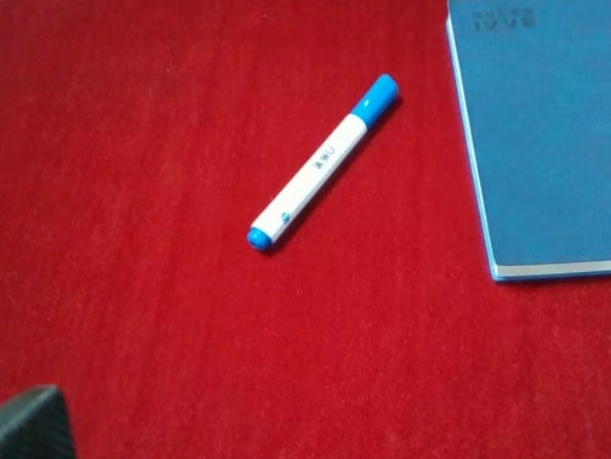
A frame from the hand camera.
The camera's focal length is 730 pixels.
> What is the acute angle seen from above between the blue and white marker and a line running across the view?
about 54 deg
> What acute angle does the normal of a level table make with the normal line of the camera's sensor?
about 30 deg
